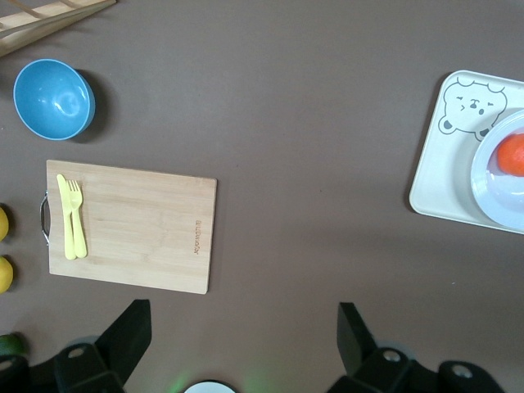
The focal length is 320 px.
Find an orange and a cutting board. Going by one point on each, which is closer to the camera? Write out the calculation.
Orange: at (510, 153), depth ≈ 54.7 cm
Cutting board: at (148, 220), depth ≈ 62.0 cm
Compare the depths: 54.7 < 62.0
Answer: orange
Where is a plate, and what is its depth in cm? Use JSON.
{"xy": [497, 190], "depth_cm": 59.9}
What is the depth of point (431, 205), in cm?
60.7
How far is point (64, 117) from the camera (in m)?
0.584
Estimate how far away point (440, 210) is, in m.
0.608
